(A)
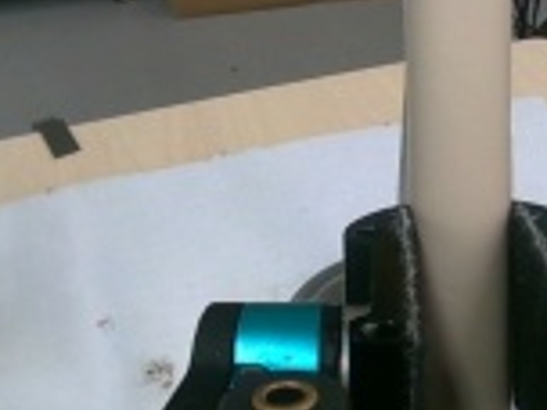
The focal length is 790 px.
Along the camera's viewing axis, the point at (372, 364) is 7.4 cm out.
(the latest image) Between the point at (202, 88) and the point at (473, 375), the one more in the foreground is the point at (473, 375).
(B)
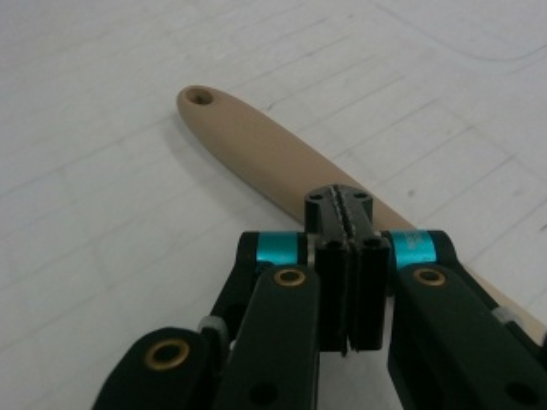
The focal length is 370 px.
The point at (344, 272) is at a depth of 7.4 cm.
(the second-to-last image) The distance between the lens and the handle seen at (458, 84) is 9.6 cm.
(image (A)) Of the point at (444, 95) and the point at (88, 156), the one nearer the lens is the point at (444, 95).
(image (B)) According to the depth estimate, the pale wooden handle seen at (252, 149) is 12.3 cm from the camera.
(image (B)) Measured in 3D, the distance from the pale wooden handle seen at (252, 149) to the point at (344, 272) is 6.3 cm.
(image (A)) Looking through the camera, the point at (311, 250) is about 51.2 cm away.
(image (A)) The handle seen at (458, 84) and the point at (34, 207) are 50.0 cm apart.
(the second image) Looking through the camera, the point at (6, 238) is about 13.1 cm away.
